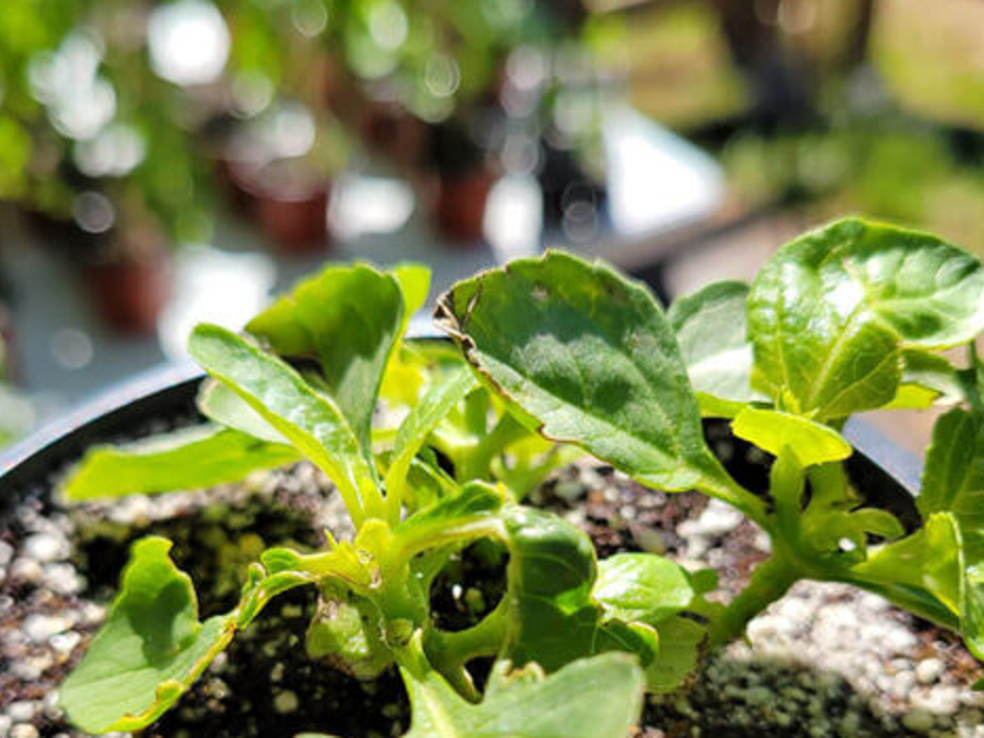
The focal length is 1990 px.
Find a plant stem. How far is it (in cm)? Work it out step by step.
Location: (753, 599)
Endpoints: (711, 644), (789, 559)
Size in the image = √((789 − 711)² + (644 − 559)²) = 115 px
Physical size ≈ 1.5 cm
Depth = focal length × physical size / size in the image = 1990 × 1.5 / 115 = 26.0 cm
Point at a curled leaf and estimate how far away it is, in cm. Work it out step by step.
Location: (144, 648)
Endpoints: (95, 732), (184, 574)
Size in the image = √((184 − 95)² + (732 − 574)²) = 181 px
Physical size ≈ 2.3 cm
Depth = focal length × physical size / size in the image = 1990 × 2.3 / 181 = 25.3 cm
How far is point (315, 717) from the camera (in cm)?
27.1
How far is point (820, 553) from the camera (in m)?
0.259
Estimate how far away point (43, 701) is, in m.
0.277
